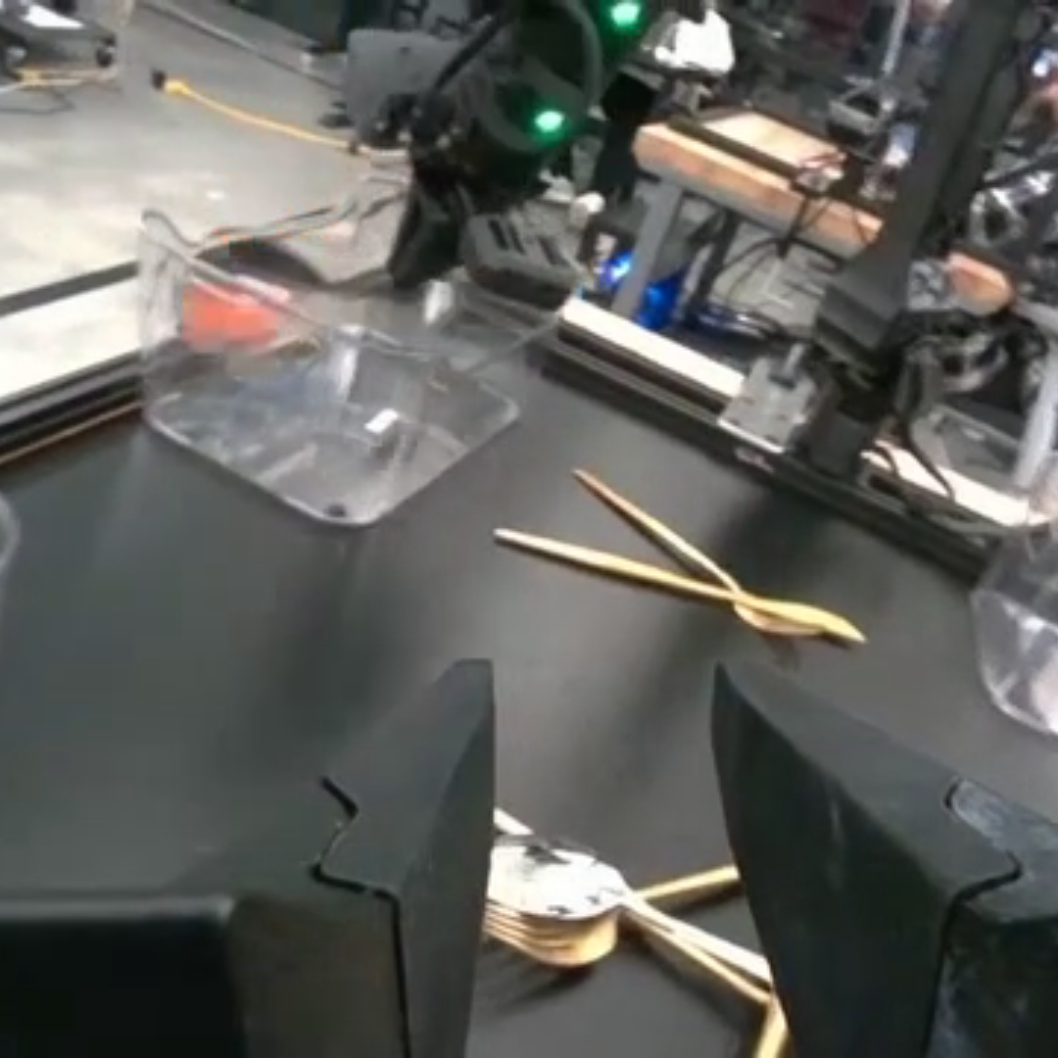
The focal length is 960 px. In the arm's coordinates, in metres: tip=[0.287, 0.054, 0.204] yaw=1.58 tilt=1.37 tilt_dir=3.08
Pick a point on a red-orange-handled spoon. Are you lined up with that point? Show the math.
Red-orange-handled spoon: at (239, 307)
Spot straight below the gripper: below the picture
Error right in the picture ~ -0.116 m
Error up in the picture ~ 0.361 m
Picture right, in the arm's axes = (cos(yaw), sin(yaw)) = (cos(1.58), sin(1.58)) = (-0.009, 1.000)
Picture up, in the arm's axes = (-sin(yaw), cos(yaw)) = (-1.000, -0.009)
Move = error right * picture right + error up * picture up = -0.116 * (-0.009, 1.000) + 0.361 * (-1.000, -0.009) = (-0.360, -0.119) m
New position = tip + move = (0.287, 0.054) + (-0.360, -0.119) = (-0.073, -0.065) m
Distance to move = sqrt((-0.360)**2 + (-0.119)**2) = 0.379 m
Lined up (within 0.02 m)? 0.379 >= 0.02, so no
